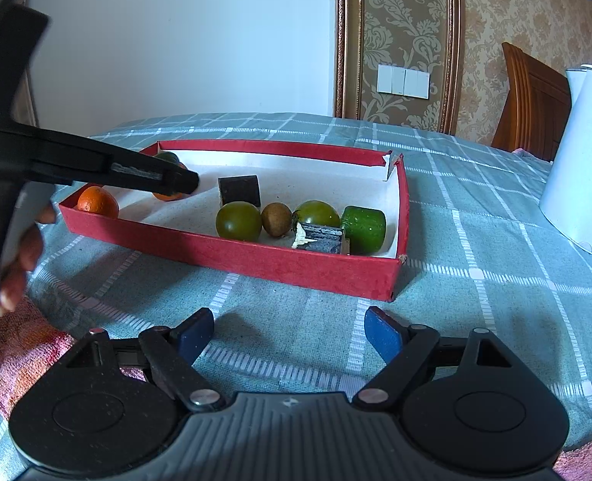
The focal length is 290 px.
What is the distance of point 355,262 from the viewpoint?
15.7 cm

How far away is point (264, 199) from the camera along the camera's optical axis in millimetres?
277

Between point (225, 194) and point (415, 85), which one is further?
point (415, 85)

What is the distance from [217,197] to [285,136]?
239 millimetres

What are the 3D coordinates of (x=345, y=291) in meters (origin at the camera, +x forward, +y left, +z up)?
(0.175, -0.031, -0.032)

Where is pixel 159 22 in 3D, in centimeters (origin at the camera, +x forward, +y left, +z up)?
(66.5, 45.0, 73.0)

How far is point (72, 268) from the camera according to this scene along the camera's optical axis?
0.19m

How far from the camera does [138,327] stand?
0.15m

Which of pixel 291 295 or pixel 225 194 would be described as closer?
pixel 291 295

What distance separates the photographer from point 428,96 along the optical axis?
2.494 ft

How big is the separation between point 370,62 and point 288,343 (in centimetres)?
83.7

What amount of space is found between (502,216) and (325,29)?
79.1 centimetres

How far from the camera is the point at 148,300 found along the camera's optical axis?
0.17 m

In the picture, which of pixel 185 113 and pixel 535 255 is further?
pixel 185 113

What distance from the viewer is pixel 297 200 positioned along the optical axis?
0.904 feet

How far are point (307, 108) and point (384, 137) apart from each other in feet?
1.55

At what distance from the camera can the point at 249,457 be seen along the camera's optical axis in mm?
39

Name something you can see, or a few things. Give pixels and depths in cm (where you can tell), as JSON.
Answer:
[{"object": "brown kiwi-like fruit", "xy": [276, 219], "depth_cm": 21.4}, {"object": "green chunk", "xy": [363, 224], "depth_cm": 19.3}, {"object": "pink towel", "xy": [20, 345]}, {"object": "box", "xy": [292, 263], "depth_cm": 16.8}]
